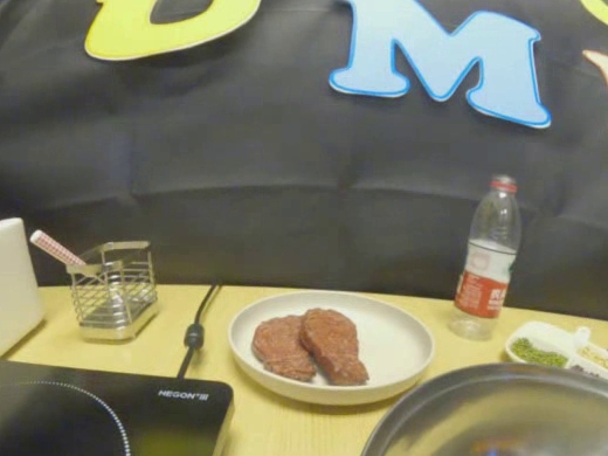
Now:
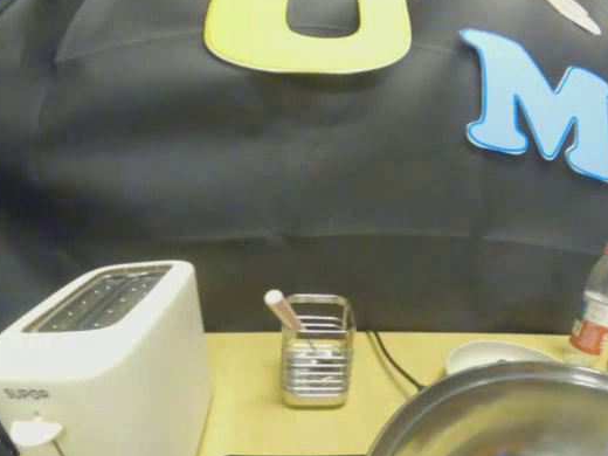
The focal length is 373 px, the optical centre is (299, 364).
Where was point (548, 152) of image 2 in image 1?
[440, 93]
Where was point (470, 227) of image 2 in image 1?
[329, 175]
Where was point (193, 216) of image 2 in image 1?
[59, 185]
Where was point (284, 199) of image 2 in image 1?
[135, 163]
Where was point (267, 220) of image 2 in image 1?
[121, 183]
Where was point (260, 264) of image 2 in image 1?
[114, 223]
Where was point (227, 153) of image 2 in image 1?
[93, 130]
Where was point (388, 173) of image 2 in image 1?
[232, 128]
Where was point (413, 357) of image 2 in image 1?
[240, 309]
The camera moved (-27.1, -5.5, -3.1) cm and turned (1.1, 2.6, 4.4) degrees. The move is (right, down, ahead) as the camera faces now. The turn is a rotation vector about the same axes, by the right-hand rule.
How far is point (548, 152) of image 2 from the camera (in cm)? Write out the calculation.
Match in image 1: (440, 93)
Lens distortion: too large to triangulate
Estimated depth ≈ 43.9 cm
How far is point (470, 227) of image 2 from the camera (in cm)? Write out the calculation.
Match in image 1: (329, 175)
Lens distortion: too large to triangulate
Estimated depth ≈ 50.8 cm
